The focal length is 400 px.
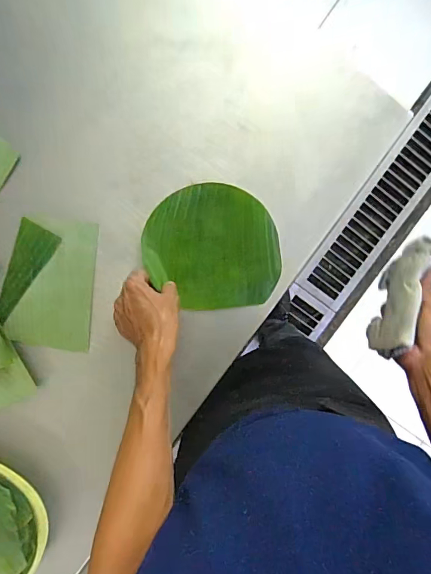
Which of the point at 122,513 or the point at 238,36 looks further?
the point at 238,36

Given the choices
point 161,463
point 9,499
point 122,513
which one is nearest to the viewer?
point 122,513

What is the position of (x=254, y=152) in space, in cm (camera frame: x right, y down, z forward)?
(5.4, -17.8, 57.4)

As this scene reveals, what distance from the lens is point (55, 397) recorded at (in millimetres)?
586

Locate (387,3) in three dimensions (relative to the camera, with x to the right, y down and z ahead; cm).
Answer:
(60.0, -96.6, 151.1)

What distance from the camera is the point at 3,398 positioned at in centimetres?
59.7

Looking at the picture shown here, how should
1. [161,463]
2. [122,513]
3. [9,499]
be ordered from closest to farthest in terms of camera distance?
[122,513]
[161,463]
[9,499]

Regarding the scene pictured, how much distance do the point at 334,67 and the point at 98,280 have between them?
432 mm

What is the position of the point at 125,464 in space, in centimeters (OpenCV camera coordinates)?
(-9.2, 18.3, 39.4)

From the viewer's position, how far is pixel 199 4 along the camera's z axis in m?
0.58

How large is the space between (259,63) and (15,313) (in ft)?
1.57

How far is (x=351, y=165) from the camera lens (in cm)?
57.1

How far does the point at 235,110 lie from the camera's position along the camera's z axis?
57.5 cm

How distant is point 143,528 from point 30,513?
0.31 meters

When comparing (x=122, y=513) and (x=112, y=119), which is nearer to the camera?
(x=122, y=513)

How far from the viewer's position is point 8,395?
1.954 feet

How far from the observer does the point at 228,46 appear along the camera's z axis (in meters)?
0.58

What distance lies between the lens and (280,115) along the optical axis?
0.57 m

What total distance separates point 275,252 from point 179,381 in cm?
23.5

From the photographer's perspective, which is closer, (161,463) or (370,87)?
(161,463)

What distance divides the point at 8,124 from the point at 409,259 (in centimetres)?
55.1

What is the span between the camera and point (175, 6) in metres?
0.58

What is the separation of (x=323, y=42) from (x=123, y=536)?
64.6 centimetres
